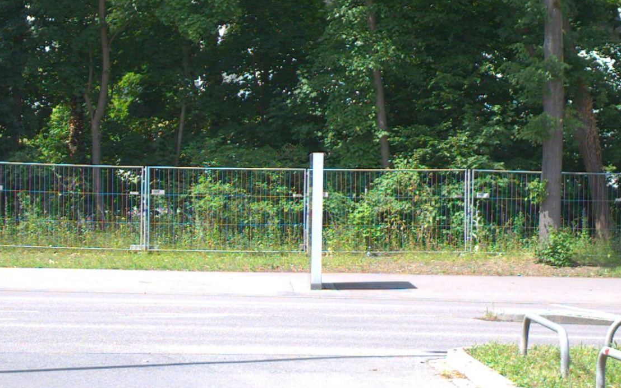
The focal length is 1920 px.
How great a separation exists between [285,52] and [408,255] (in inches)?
322

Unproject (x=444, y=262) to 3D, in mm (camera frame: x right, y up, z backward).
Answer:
(2761, -1403, -39676)

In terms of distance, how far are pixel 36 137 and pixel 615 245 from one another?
14072 millimetres

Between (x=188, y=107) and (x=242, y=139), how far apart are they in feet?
17.1

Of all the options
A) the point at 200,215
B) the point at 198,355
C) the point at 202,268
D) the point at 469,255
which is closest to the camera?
the point at 198,355

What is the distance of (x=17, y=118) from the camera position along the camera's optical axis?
149ft

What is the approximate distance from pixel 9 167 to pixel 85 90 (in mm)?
2573

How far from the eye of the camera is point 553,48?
130ft

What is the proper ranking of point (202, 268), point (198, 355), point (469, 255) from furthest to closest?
point (469, 255) → point (202, 268) → point (198, 355)

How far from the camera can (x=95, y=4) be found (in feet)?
147

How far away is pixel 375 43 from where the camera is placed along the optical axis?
141 ft

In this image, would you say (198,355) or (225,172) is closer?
(198,355)

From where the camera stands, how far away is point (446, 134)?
43536mm

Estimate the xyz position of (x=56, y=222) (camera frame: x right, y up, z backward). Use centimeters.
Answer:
(-554, -61, -4174)

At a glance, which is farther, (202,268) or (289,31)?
(289,31)

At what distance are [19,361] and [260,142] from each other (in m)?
30.1

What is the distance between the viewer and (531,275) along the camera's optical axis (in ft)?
125

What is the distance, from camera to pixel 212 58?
4542 cm

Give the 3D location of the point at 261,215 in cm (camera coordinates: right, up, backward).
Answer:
(-110, -46, -4281)

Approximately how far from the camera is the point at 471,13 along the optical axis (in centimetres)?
4352

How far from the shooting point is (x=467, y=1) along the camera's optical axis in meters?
43.3

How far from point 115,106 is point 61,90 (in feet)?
8.85

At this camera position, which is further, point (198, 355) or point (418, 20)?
point (418, 20)
